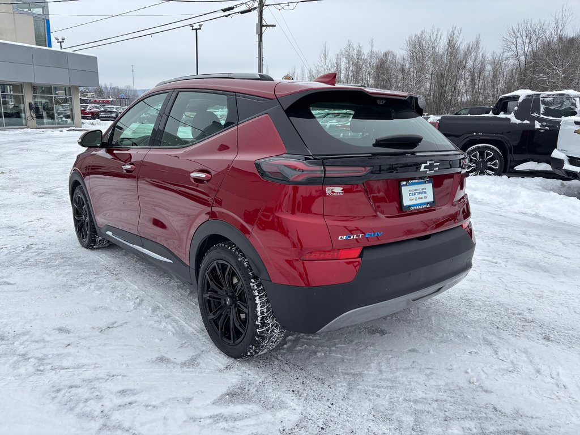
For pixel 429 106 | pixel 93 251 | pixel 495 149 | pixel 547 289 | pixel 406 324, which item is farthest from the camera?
pixel 429 106

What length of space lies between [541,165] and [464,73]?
110 feet

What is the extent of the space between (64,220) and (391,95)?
526cm

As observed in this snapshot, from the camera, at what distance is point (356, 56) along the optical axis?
4762cm

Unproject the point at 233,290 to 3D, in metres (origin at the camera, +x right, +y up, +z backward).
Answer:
(-0.36, -0.47, -2.71)

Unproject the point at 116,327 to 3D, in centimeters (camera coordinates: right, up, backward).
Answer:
(-129, -81, -316)

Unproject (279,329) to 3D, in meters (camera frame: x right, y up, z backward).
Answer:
(-0.06, -0.68, -2.59)

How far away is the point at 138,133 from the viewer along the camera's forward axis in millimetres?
3779

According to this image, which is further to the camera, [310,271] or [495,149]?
[495,149]

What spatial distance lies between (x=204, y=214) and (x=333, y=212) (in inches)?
37.7

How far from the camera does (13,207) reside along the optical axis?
679 centimetres

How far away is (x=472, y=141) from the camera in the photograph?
9.77 metres

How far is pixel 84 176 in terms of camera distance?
15.2 feet

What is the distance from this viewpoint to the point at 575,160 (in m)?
7.90

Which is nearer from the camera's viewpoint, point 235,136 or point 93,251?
point 235,136

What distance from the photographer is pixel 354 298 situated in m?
2.30

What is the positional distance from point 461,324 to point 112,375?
2.51m

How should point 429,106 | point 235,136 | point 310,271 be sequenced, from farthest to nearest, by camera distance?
point 429,106 → point 235,136 → point 310,271

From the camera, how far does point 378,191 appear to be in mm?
2375

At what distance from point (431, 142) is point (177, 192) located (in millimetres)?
1794

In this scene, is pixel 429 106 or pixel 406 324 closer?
pixel 406 324

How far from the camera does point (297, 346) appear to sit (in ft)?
9.75

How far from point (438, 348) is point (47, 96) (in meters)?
34.7
